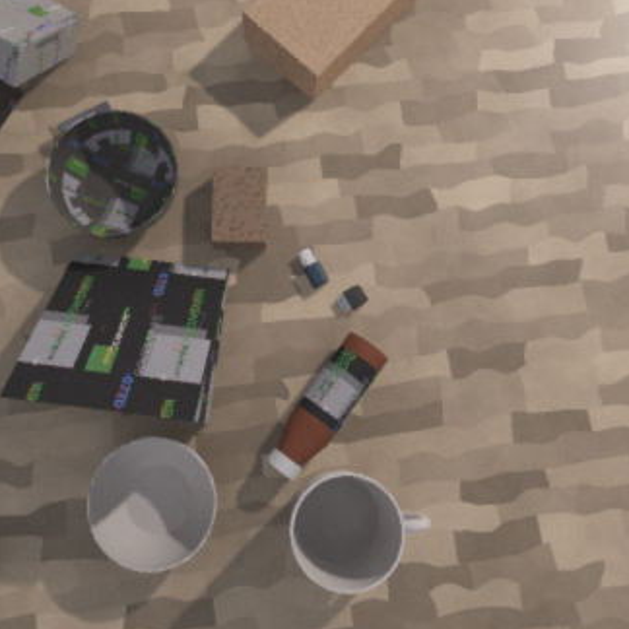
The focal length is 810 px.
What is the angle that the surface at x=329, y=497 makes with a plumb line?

90°.

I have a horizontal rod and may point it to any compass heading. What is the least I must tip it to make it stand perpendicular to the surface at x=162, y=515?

90°.

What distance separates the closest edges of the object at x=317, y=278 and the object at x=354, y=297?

0.017 meters.

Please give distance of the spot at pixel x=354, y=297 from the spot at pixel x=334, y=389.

0.095 meters.

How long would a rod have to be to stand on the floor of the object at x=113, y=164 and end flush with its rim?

0.051 meters.

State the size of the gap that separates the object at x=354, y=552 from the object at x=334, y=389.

0.010 meters.

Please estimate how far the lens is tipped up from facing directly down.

8°.

